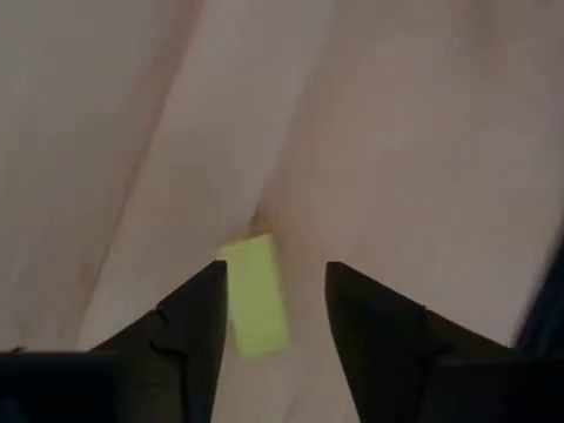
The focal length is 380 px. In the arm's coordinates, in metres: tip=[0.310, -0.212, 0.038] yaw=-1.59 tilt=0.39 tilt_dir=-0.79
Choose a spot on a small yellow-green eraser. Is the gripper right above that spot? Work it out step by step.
Small yellow-green eraser: at (255, 295)
Spot straight below the gripper: (243, 256)
Offset right in the image ≈ 0.005 m
Offset up in the image ≈ -0.017 m
Image right, in the arm's axes = (cos(yaw), sin(yaw)) = (cos(-1.59), sin(-1.59)) = (-0.019, -1.000)
Image up, in the arm's axes = (-sin(yaw), cos(yaw)) = (1.000, -0.019)
Move = offset right × image right + offset up × image up = 0.005 × (-0.019, -1.000) + (-0.017) × (1.000, -0.019) = (-0.017, -0.005) m
Goal = tip + move = (0.310, -0.212) + (-0.017, -0.005) = (0.293, -0.217) m
Distance to move = √((-0.017)² + (-0.005)²) = 0.018 m
Lined up (within 0.02 m)? 0.018 < 0.02, so yes
